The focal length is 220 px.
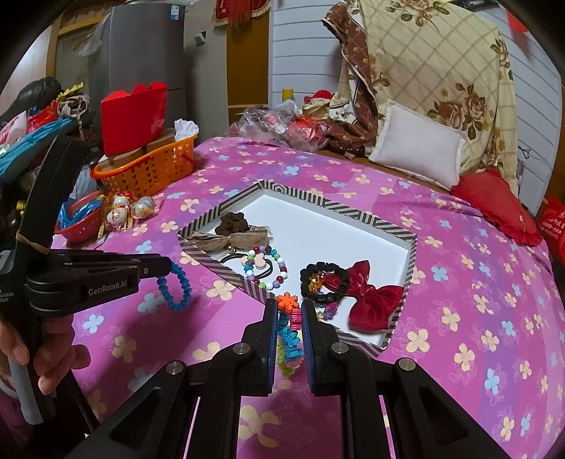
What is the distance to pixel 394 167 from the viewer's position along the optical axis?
0.762m

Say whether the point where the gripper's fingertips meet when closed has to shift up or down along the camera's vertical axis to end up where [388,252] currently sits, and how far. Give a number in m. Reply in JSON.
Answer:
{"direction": "up", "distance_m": 0.034}

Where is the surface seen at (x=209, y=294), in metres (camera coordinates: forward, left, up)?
(0.273, 0.099, -0.058)

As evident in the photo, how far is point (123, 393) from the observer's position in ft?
0.508

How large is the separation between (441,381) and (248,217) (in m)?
0.404

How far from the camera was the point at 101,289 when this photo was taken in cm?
8.9

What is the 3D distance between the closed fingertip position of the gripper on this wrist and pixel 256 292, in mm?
129

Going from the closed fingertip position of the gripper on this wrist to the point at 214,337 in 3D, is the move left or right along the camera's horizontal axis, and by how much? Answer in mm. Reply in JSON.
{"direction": "left", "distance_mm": 81}

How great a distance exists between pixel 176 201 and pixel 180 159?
175mm

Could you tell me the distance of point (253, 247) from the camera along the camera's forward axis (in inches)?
12.91

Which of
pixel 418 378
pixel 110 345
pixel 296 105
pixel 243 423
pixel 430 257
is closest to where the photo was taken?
pixel 418 378

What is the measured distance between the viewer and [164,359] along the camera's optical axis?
198mm

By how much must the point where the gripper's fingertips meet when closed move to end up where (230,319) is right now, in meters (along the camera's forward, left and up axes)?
(0.118, 0.066, -0.046)

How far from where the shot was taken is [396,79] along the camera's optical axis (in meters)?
0.671

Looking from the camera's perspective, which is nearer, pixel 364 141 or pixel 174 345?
pixel 174 345

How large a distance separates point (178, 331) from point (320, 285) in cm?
18.7

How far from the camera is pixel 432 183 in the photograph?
69.4 cm

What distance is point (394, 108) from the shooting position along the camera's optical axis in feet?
2.517

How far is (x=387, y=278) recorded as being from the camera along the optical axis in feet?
0.971

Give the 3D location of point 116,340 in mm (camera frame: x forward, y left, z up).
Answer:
(204, 221, -118)

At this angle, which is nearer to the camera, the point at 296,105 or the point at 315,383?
the point at 315,383

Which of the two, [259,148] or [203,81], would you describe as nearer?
[259,148]

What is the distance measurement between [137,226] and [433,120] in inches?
46.85

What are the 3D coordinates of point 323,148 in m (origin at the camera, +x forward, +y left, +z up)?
(0.877, -0.175, 0.455)

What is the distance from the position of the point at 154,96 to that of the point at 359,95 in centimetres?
81.1

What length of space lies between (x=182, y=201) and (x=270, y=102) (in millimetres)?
1045

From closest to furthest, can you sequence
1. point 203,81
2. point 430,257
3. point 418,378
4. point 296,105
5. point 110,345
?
point 418,378 < point 110,345 < point 430,257 < point 296,105 < point 203,81
